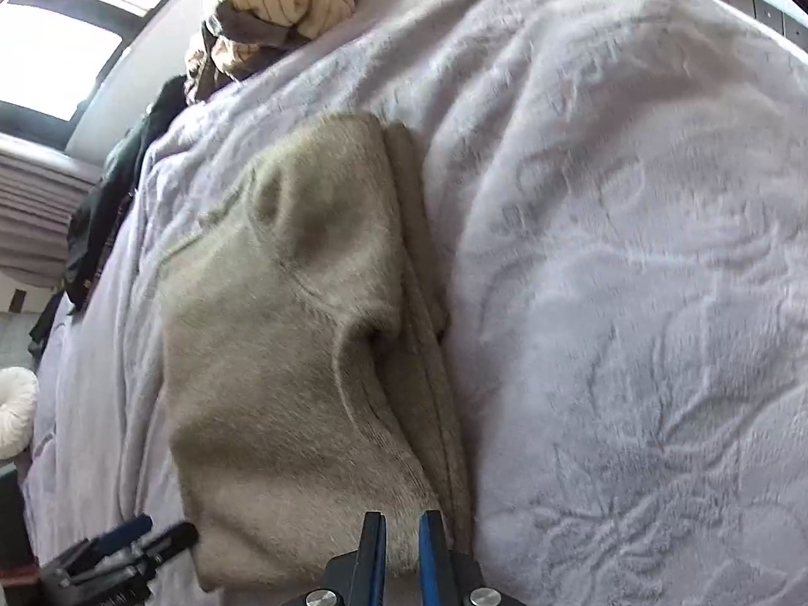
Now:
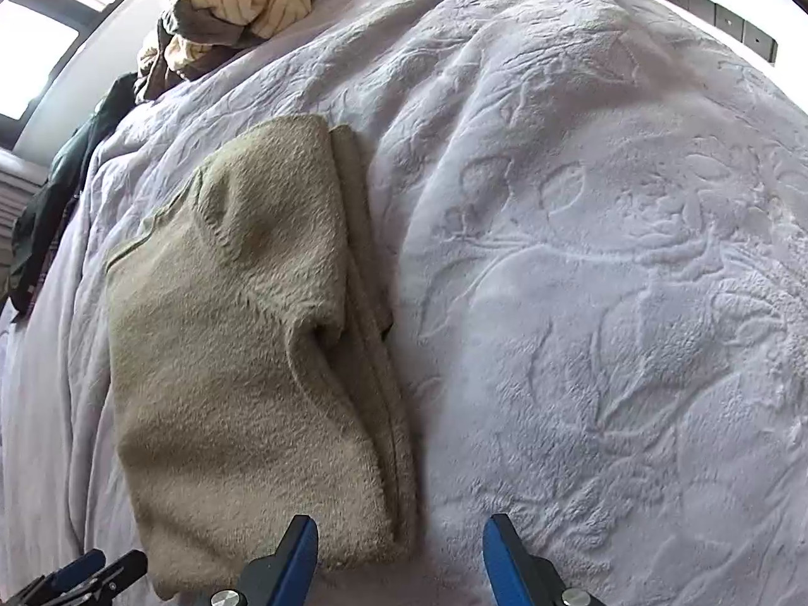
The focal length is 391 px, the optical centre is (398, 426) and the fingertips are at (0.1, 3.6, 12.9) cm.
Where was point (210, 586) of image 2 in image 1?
[254, 583]
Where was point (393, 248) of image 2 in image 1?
[450, 247]
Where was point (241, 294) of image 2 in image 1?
[295, 292]
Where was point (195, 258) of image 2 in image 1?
[248, 255]
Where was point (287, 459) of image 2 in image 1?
[340, 464]
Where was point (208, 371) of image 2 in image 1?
[261, 370]
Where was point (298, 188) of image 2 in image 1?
[351, 185]
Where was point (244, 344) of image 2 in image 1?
[297, 343]
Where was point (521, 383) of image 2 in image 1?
[581, 391]
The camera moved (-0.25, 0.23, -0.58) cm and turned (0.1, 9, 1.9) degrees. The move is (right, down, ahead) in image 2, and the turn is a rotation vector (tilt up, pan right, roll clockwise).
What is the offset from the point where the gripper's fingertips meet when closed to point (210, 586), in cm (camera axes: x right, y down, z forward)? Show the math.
In image 1: (254, 583)
Lens distortion: too large to triangulate
Estimated depth: about 19.8 cm
Right of the camera: about -11.2 cm
Down from the camera: about 9.5 cm
Offset = (right, down, depth) - fingertips = (-11.2, 9.5, 19.8) - (0.1, 3.6, 12.9) = (-11.3, 5.9, 6.9) cm
Would the fingertips close on that exact spot? no
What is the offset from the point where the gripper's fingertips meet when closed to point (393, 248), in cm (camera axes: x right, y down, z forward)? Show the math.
In image 1: (450, 247)
Lens distortion: too large to triangulate
Estimated depth: about 18.7 cm
Right of the camera: about -0.3 cm
Down from the camera: about -9.2 cm
Offset = (right, down, depth) - fingertips = (-0.3, -9.2, 18.7) - (0.1, 3.6, 12.9) = (-0.4, -12.8, 5.8) cm
Would the fingertips close on that exact spot? no
